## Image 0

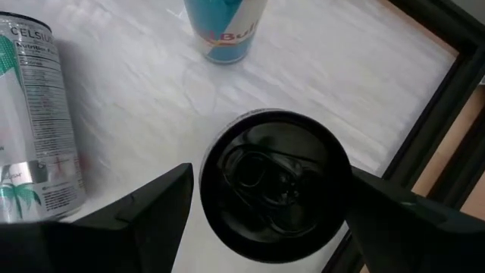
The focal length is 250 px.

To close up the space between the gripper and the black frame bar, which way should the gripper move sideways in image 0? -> Right.
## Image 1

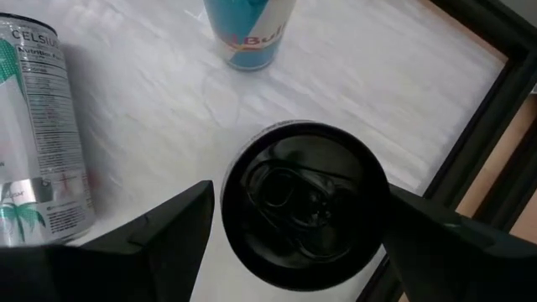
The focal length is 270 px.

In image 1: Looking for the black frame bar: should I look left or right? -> Right.
